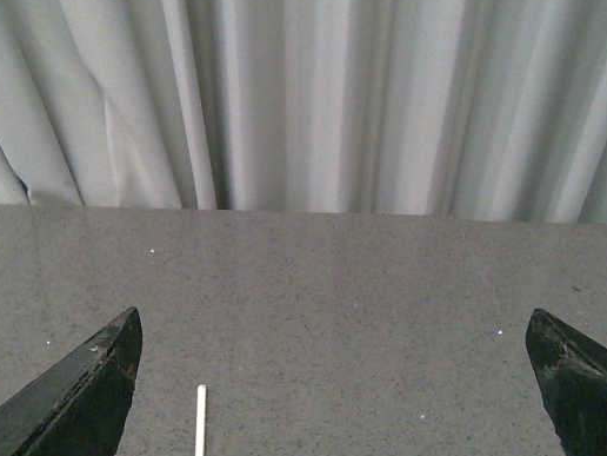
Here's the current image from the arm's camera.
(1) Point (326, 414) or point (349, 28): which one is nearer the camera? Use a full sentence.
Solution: For point (326, 414) versus point (349, 28), closer to the camera is point (326, 414).
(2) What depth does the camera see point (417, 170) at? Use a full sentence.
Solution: The camera sees point (417, 170) at a depth of 685 mm.
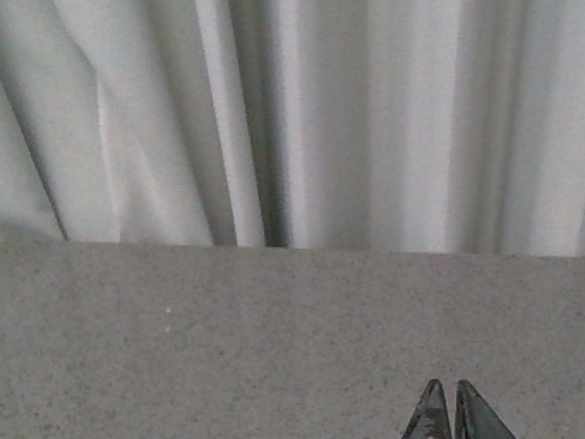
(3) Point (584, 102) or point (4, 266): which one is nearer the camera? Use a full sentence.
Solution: For point (584, 102) versus point (4, 266), closer to the camera is point (584, 102).
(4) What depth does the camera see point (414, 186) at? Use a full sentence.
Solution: The camera sees point (414, 186) at a depth of 675 mm.
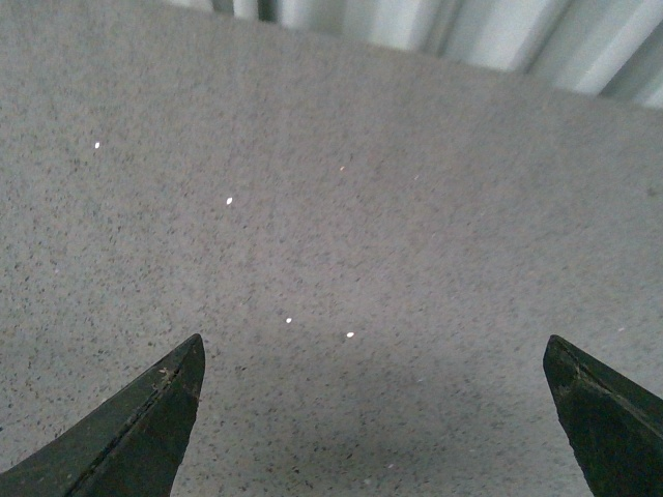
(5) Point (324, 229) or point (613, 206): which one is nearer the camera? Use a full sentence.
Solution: For point (324, 229) versus point (613, 206), closer to the camera is point (324, 229).
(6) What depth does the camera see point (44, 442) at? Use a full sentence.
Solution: The camera sees point (44, 442) at a depth of 246 mm.
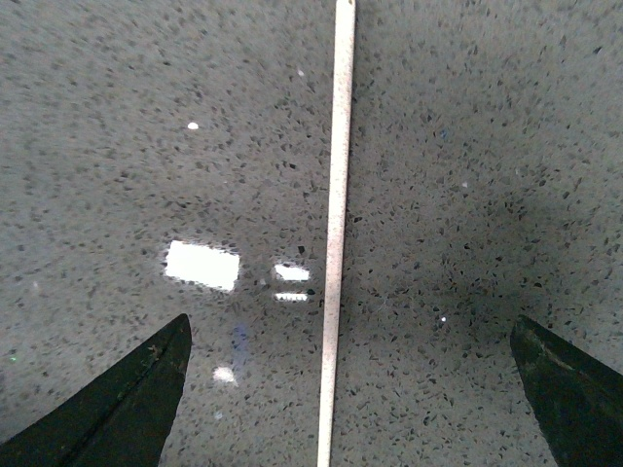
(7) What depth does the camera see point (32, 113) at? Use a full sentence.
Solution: The camera sees point (32, 113) at a depth of 155 mm.
